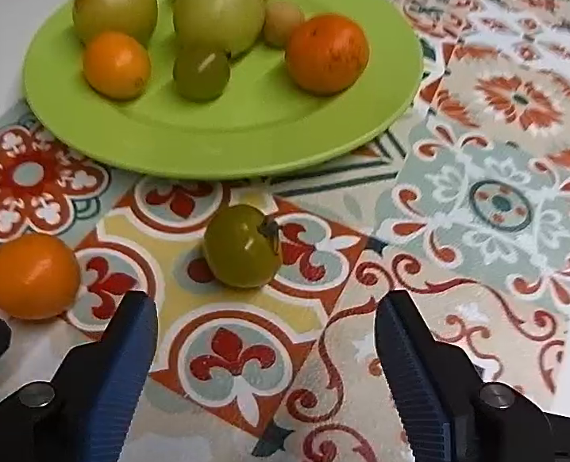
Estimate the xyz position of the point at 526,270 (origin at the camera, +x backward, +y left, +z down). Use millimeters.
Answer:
(-190, -102, 19)

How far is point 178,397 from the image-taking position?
154 mm

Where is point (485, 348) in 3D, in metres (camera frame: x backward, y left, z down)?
(-0.169, -0.075, 0.045)

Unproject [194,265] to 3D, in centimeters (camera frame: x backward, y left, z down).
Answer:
(-18.5, 3.5, 1.3)

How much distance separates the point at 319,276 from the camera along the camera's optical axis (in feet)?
0.609

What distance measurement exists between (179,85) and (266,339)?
0.130m

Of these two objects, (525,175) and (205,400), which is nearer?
(205,400)

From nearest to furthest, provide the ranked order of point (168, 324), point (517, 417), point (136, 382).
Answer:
point (517, 417), point (136, 382), point (168, 324)

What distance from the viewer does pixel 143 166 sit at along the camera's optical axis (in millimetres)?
185

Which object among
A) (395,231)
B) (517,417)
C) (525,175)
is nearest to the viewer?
(517,417)

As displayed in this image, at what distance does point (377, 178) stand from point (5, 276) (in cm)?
15.8

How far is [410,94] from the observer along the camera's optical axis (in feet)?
0.727

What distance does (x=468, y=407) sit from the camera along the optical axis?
0.081 meters

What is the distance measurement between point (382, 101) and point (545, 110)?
0.117m

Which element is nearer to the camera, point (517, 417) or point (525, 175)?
point (517, 417)

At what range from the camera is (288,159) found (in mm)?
192

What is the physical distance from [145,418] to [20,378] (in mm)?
48

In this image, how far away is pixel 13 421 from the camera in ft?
0.230

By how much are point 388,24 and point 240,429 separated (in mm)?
231

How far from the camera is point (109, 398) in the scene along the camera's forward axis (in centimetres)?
8.7

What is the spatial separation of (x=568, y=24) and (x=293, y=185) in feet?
1.007

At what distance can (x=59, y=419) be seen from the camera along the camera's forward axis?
7.7 cm

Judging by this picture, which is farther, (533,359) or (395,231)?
(395,231)
